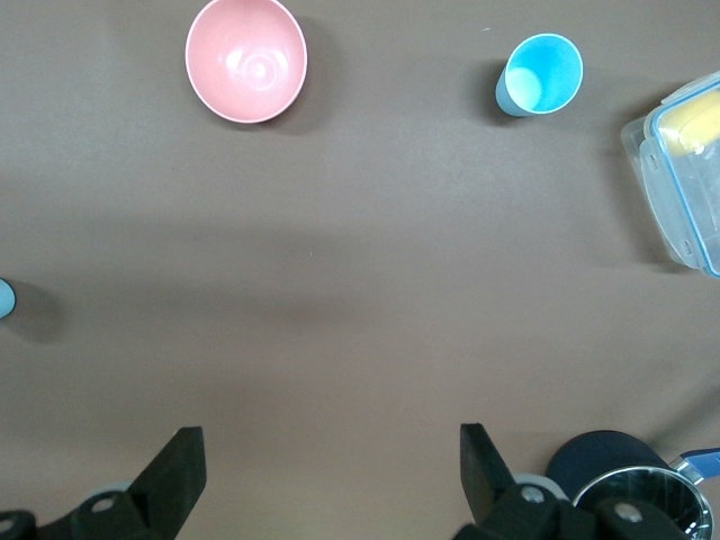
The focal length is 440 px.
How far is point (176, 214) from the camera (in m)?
0.556
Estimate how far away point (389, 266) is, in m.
0.555
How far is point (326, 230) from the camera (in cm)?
55.0
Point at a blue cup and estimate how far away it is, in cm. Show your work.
Location: (541, 78)
Edges: (539, 34), (539, 114)
Size in the image = 114 − 34 = 80 px
True size ≈ 8.7 cm
Depth = focal length × true size ÷ size in the image = 440 × 8.7 ÷ 80 = 47.8 cm
